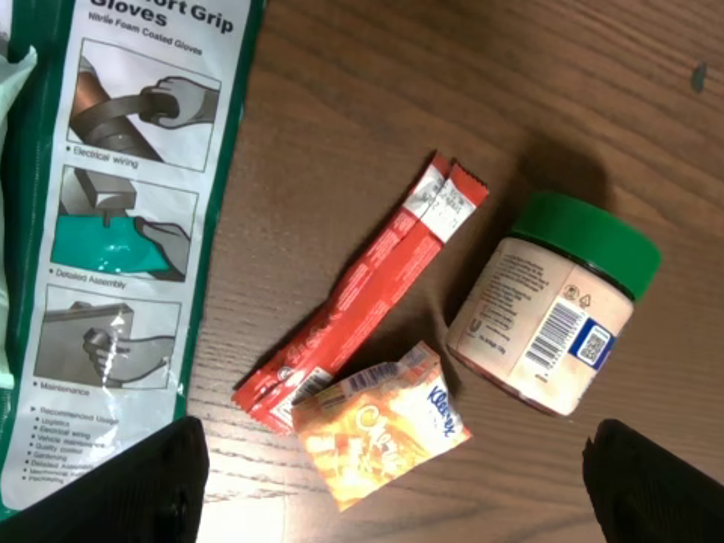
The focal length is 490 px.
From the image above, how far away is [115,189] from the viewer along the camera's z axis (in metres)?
0.198

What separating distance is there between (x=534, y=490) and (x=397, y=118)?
0.226 meters

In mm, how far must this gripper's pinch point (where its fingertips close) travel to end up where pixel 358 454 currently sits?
133

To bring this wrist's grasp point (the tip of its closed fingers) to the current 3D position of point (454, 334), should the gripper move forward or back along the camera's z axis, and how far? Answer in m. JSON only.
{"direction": "forward", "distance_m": 0.128}

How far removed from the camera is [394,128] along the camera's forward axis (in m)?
0.233

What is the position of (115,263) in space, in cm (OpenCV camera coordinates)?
(-9.8, -0.3, 20.3)

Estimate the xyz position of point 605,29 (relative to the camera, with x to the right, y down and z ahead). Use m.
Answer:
(0.127, -0.126, 0.246)

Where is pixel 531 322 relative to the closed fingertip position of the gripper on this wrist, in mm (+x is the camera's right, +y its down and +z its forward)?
(64, -13, 102)

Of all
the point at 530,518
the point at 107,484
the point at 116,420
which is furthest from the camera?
the point at 530,518

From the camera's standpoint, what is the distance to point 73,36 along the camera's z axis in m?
0.188

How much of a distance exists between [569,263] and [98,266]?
191 mm

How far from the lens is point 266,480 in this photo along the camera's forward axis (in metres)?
0.249

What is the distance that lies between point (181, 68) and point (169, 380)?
13.0 centimetres

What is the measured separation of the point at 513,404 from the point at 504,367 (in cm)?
8.5

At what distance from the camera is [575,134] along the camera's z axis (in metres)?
0.252

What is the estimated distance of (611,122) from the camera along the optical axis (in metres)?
0.255

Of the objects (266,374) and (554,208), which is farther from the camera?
(266,374)

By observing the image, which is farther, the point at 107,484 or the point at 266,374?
the point at 266,374

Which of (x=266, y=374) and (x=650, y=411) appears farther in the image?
(x=650, y=411)

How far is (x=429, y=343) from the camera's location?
0.834ft

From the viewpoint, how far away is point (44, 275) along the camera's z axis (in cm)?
20.0

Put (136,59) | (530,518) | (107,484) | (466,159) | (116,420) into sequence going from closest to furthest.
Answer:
1. (107,484)
2. (136,59)
3. (116,420)
4. (466,159)
5. (530,518)

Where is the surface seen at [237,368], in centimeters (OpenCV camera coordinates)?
(-5.8, 4.6, 23.7)

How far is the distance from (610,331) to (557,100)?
124 millimetres

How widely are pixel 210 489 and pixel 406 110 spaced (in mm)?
207

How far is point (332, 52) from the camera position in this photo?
22.2cm

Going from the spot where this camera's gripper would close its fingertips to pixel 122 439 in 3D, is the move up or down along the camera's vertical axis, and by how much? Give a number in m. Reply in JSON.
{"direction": "down", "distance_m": 0.038}
